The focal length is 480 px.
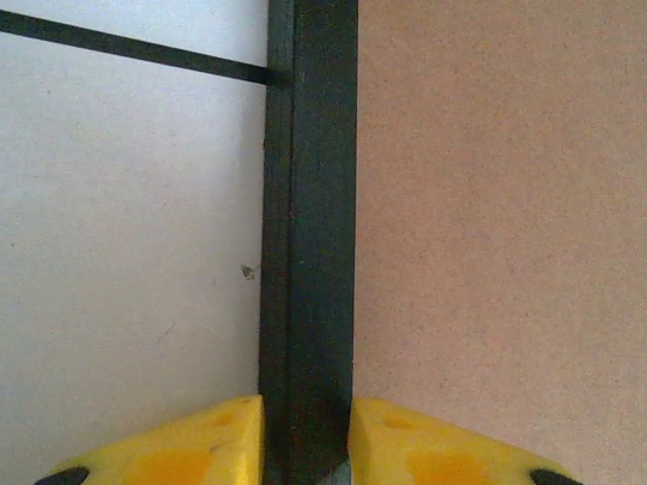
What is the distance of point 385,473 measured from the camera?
65 mm

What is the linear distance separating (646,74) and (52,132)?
19.6 centimetres

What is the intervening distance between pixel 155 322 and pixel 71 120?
4.2 cm

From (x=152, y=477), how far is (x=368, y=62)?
101 mm

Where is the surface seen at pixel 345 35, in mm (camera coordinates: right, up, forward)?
(5, 44, 101)

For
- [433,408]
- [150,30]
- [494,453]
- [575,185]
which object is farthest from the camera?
[575,185]

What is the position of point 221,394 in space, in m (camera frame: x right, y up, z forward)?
(-0.021, -0.032, 0.097)

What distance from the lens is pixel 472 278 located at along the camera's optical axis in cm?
13.2

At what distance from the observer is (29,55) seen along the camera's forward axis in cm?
8.4

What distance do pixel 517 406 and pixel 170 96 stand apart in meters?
0.124

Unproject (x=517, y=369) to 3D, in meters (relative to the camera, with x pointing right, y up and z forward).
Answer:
(0.056, -0.037, 0.139)

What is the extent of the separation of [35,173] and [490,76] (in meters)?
0.121

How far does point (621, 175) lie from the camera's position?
0.167 m

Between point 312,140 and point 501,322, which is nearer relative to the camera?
point 312,140

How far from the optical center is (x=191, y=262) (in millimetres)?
96

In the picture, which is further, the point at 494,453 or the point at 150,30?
the point at 150,30

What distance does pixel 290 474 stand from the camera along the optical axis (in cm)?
8.6

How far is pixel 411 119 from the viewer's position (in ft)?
0.409

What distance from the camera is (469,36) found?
5.36 inches

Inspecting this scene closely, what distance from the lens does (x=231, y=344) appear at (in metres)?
0.099

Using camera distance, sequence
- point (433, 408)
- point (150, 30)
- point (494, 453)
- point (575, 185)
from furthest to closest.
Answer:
point (575, 185) > point (433, 408) > point (150, 30) > point (494, 453)

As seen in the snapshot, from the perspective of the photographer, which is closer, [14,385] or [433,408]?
[14,385]

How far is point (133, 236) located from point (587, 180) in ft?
0.467
